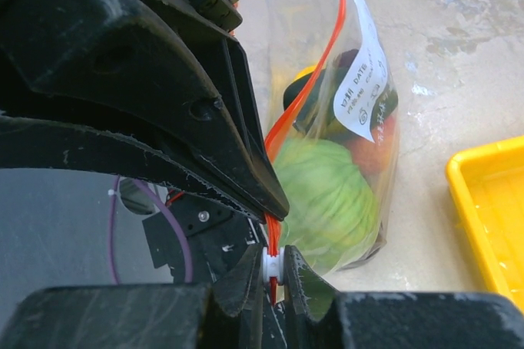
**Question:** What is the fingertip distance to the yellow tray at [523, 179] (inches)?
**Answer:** approximately 12.9 in

